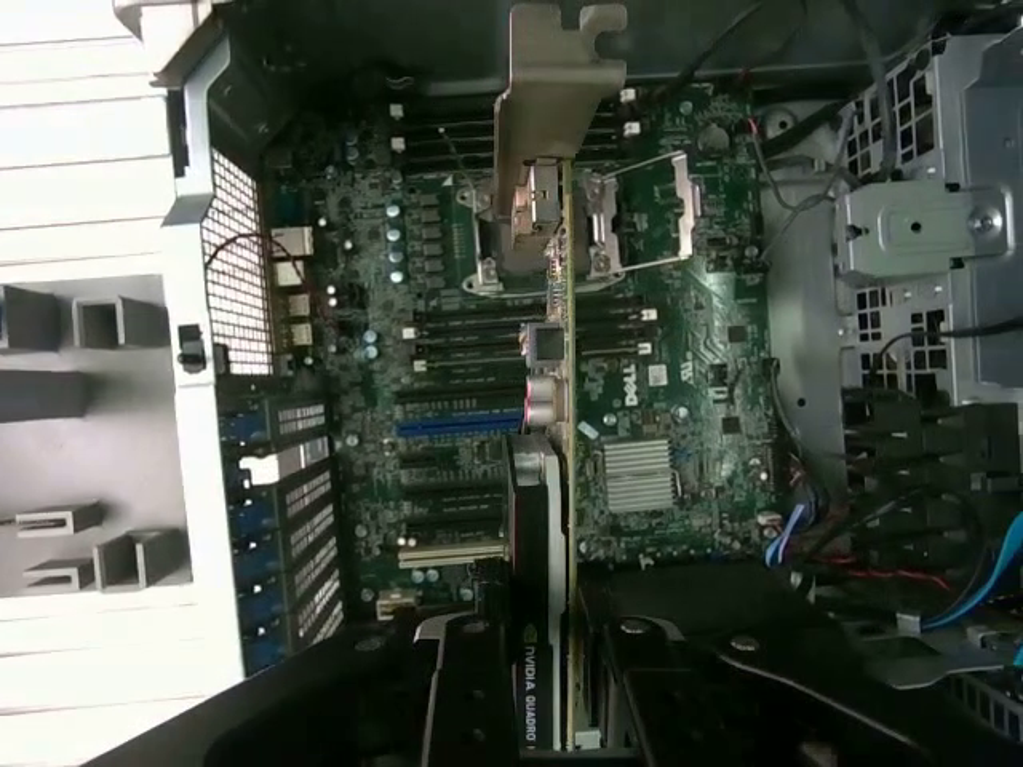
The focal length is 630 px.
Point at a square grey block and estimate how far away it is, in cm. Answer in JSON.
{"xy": [104, 323], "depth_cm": 39.2}
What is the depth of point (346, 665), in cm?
9.2
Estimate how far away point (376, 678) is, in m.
0.094
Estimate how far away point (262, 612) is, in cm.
28.7
